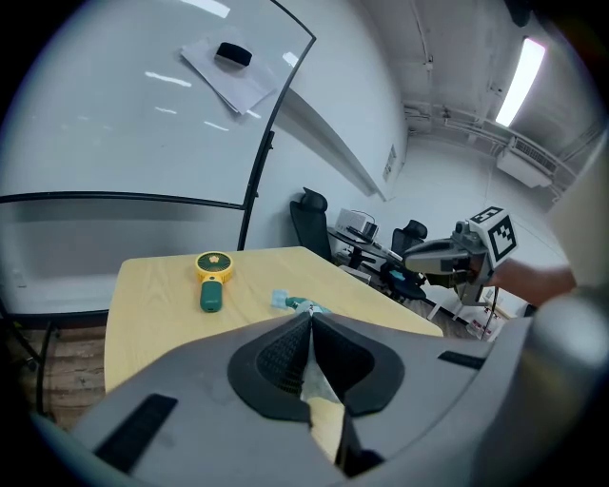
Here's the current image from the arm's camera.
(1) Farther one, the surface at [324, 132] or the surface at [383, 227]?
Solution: surface at [383, 227]
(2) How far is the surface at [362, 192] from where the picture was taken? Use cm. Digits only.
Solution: 190.6
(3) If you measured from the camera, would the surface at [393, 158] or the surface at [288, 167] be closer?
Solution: surface at [288, 167]
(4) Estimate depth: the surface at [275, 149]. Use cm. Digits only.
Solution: 80.0
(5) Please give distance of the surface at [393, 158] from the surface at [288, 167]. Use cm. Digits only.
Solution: 205.1
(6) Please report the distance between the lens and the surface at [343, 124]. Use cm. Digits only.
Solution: 88.4
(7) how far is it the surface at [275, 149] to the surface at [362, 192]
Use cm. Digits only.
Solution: 148.7
